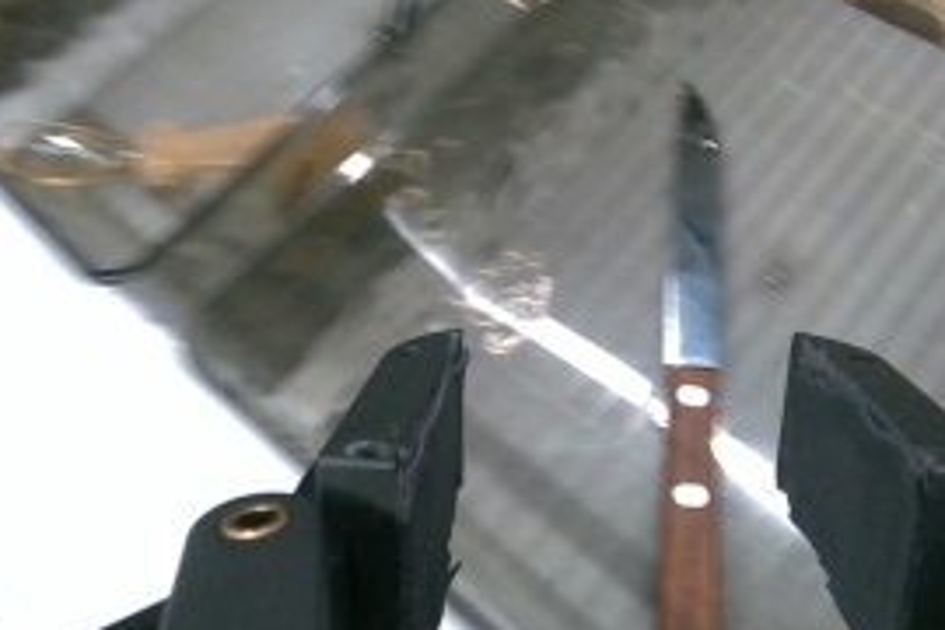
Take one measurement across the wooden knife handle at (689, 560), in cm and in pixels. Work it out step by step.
Real size ≈ 1.5 cm
Edge pixels: (659, 560), (719, 560)
Size in pixels = 719 - 659 = 60 px
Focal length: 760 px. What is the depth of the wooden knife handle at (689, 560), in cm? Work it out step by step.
Distance from the camera = focal length · real size / size in pixels = 760 · 1.5 / 60 = 19.0 cm
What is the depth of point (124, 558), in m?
0.212
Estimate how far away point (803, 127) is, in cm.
25.2
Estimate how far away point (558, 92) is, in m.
0.252
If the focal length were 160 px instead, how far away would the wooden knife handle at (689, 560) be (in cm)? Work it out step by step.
Distance from the camera = focal length · real size / size in pixels = 160 · 1.5 / 60 = 4.0 cm
